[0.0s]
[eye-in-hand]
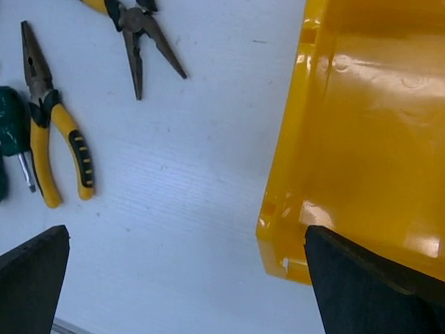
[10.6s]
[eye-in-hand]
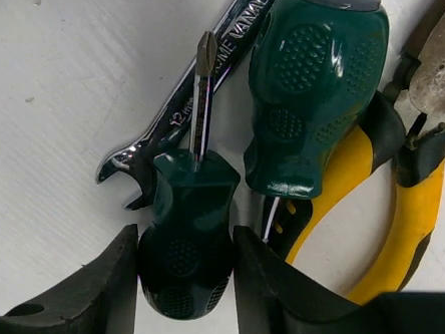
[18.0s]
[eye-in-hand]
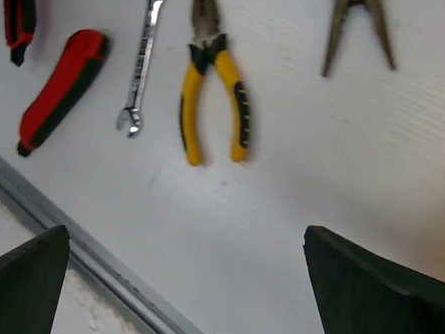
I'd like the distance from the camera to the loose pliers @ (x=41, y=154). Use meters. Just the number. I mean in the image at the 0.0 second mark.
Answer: 0.335
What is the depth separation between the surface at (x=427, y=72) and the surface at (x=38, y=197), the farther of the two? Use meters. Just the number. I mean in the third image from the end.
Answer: 0.107
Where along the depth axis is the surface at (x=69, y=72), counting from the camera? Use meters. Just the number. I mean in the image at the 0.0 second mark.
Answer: 0.329
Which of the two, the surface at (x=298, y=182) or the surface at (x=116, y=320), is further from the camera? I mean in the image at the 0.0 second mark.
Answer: surface at (x=116, y=320)
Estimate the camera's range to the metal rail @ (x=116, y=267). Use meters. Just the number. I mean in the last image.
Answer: 0.351
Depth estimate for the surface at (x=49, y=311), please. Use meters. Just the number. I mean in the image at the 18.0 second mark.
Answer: 0.123
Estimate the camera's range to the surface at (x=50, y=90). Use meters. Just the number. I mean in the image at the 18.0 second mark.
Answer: 0.359
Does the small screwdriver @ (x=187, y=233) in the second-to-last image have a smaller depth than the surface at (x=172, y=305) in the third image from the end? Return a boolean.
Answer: true
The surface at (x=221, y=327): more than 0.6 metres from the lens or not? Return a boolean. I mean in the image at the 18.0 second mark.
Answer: false
